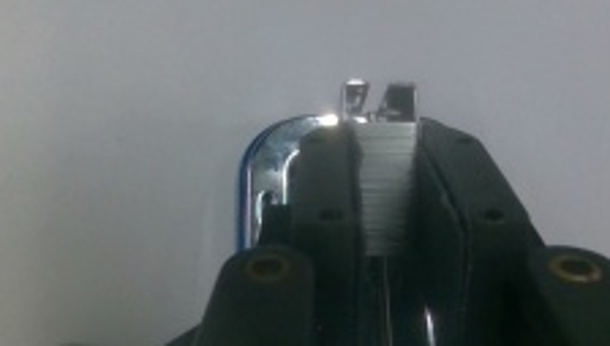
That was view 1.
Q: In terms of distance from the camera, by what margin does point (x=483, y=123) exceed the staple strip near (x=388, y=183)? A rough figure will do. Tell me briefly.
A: Approximately 0.06 m.
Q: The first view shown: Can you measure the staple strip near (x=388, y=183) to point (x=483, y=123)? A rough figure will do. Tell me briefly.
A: It's about 0.07 m.
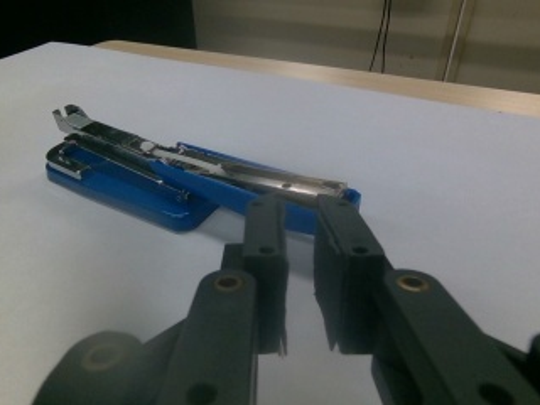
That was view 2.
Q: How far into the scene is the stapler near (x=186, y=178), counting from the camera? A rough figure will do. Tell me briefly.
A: Maybe 0.19 m.
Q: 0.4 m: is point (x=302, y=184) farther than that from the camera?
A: nope
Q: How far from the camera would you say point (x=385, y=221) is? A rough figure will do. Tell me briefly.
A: 0.20 m.
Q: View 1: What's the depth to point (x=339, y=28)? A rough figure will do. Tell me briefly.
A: Roughly 0.16 m from the viewpoint.
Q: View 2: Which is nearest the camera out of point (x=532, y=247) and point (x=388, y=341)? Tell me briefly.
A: That would be point (x=388, y=341).
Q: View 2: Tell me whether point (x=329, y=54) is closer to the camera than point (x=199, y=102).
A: nope
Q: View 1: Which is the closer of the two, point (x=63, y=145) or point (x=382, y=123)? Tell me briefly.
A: Should be point (x=382, y=123).
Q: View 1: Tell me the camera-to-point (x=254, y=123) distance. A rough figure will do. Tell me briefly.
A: Close to 0.15 m.
